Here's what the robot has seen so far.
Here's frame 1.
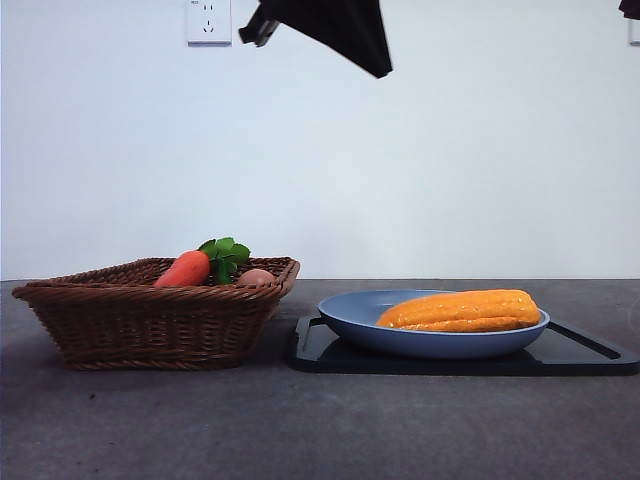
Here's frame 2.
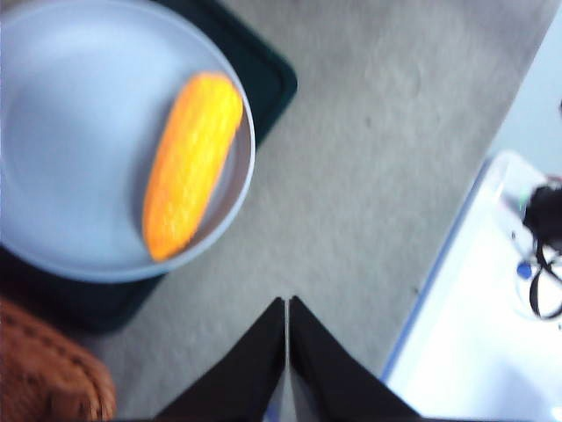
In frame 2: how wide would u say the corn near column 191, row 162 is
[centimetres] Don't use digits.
Five centimetres.

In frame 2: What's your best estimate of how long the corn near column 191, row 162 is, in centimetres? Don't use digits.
Fifteen centimetres.

